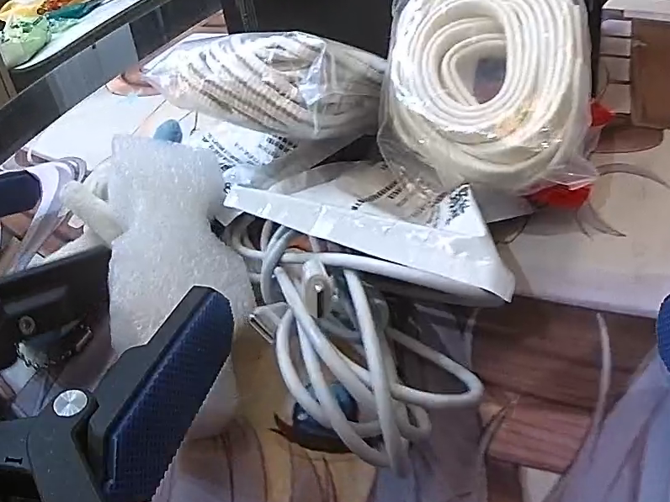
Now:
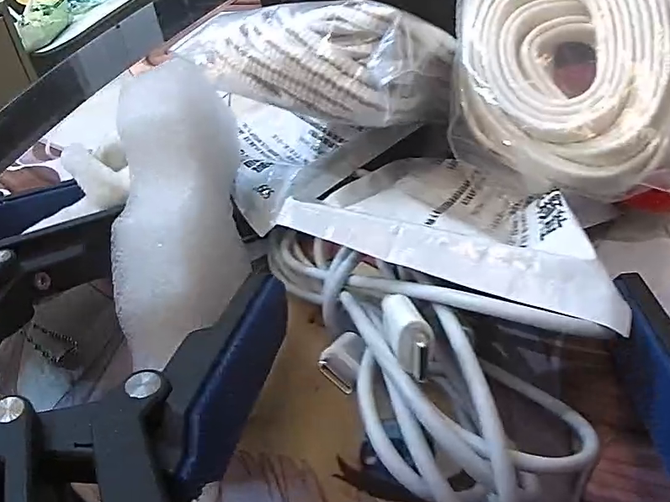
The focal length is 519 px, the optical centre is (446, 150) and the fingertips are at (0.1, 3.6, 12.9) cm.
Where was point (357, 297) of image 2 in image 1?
[287, 271]
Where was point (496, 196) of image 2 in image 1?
[419, 192]
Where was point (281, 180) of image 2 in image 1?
[241, 179]
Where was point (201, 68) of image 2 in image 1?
[166, 89]
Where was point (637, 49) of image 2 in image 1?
[542, 61]
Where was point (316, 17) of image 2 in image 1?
[261, 45]
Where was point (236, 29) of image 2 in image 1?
[196, 55]
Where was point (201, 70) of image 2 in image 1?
[166, 91]
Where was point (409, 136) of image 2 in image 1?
[350, 144]
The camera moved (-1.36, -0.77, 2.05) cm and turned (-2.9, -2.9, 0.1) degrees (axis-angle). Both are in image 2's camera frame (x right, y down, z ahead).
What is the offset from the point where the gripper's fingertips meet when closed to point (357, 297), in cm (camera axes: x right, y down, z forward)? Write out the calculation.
Match in image 1: (287, 271)
Lens distortion: small
Without the rotation = (287, 271) rotated by (2.9, 2.9, -0.1) degrees = (317, 242)
Disparity in y = 242 − 297 = -55 px
Pixels from centre = 242 − 150 = 92 px
Depth = (focal length × move down − pixels from centre × move ahead) ÷ disparity = (519 × (-0.77) − 92 × 2.05) ÷ (-55) = (-399.63 − 188.6) ÷ (-55) = -588.23 ÷ (-55) = 10.7 cm
Right of the camera = (x − centre x) × depth ÷ focal length = (357 − 446) × 10.7 ÷ 519 = -1.8 cm
Down from the camera = (y − centre y) × depth ÷ focal length = (297 − 150) × 10.7 ÷ 519 = 3.0 cm
Offset = (right, down, depth) − fingertips = (-1.8, 3.0, 10.7) − (0.1, 3.6, 12.9) = (-1.9, -0.6, -2.2) cm
Between the fingers? maybe
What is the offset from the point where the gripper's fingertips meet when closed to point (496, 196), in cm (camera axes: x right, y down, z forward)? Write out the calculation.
Match in image 1: (419, 192)
Lens distortion: small
Without the rotation = (419, 192) rotated by (2.9, 2.9, -0.1) degrees = (445, 166)
Disparity in x = 445 − 496 = -51 px
Pixels from centre = 445 − 446 = -1 px
Depth = (focal length × move right − pixels from centre × move ahead) ÷ disparity = (519 × (-1.36) − (-1) × 2.05) ÷ (-51) = (-705.84 − (-2.05)) ÷ (-51) = -703.79 ÷ (-51) = 13.8 cm
Right of the camera = (x − centre x) × depth ÷ focal length = (496 − 446) × 13.8 ÷ 519 = 1.3 cm
Down from the camera = (y − centre y) × depth ÷ focal length = (196 − 150) × 13.8 ÷ 519 = 1.2 cm
Offset = (right, down, depth) − fingertips = (1.3, 1.2, 13.8) − (0.1, 3.6, 12.9) = (1.2, -2.4, 0.9) cm
Between the fingers? no
